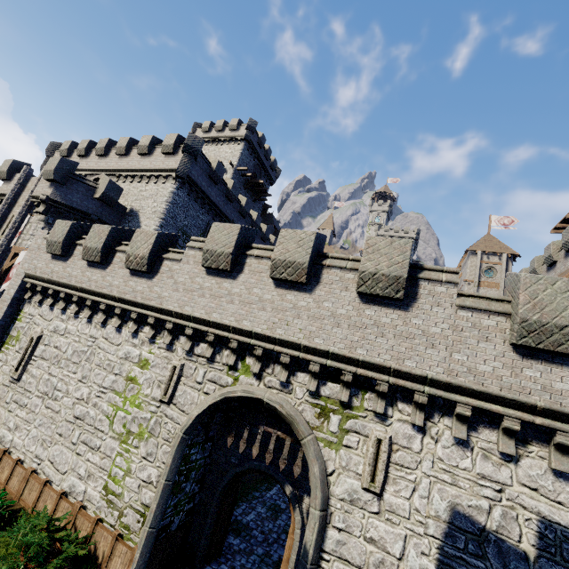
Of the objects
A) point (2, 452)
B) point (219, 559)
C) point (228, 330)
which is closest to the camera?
point (228, 330)

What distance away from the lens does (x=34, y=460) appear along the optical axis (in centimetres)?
1155

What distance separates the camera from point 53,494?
10.5m

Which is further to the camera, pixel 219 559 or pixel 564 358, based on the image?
pixel 219 559

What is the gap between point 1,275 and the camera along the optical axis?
705 inches

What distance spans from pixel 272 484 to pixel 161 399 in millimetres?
11191

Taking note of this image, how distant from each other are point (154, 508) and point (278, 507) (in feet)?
28.8

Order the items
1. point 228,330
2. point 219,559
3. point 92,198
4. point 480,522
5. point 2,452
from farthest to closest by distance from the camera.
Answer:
point 92,198 > point 2,452 > point 219,559 > point 228,330 > point 480,522

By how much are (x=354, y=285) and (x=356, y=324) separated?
4.05 feet

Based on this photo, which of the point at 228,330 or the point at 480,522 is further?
the point at 228,330

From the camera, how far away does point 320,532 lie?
7488 mm

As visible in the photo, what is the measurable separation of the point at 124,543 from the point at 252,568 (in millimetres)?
5126

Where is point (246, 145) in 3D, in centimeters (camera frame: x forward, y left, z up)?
(4134, 549, 2022)

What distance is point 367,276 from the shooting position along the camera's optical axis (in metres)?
8.56

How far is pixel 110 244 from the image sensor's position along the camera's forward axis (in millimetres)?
13492

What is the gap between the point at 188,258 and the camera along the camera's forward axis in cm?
1177

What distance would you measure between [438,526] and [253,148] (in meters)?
45.0

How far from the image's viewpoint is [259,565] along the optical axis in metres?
11.3

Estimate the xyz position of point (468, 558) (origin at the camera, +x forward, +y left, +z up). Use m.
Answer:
(6.56, -4.25, -6.32)

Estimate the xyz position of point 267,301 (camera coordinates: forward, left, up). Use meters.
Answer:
(9.90, 0.60, -0.60)

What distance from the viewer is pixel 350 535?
7.38 m

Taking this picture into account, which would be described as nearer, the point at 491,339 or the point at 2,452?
the point at 491,339

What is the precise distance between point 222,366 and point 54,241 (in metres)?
11.7
